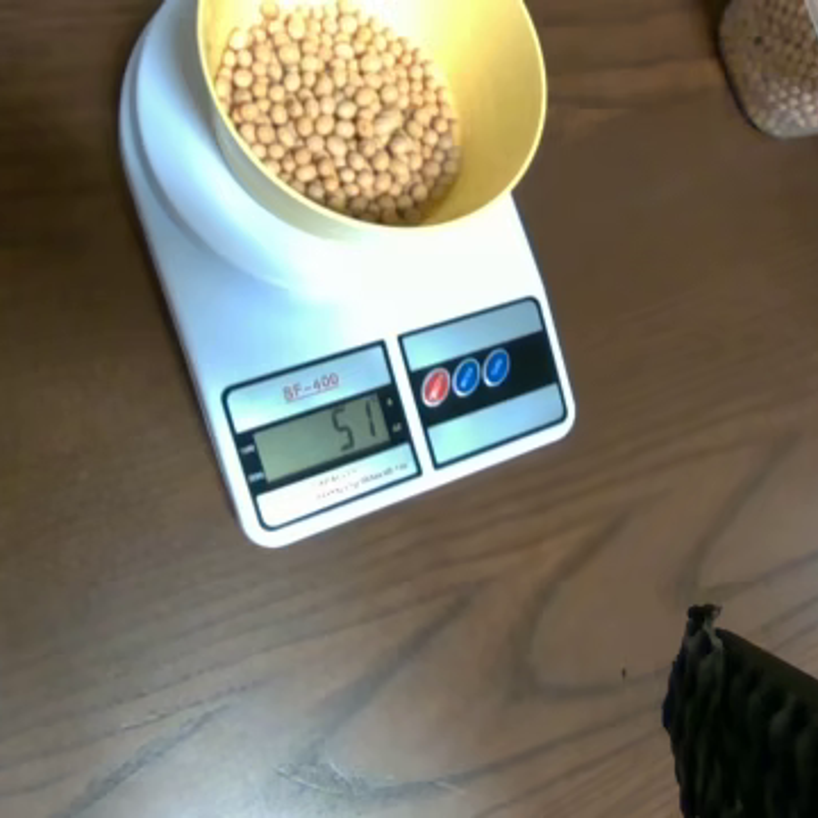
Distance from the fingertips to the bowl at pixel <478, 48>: 24.8 cm.
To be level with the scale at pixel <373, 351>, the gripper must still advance 19.5 cm.
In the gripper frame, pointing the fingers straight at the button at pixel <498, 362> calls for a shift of 6.9 cm right and 4.4 cm down.
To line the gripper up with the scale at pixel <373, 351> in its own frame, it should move 1.6 cm right and 3.3 cm down.
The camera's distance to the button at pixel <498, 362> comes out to 30.3 cm.
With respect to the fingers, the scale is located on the right.
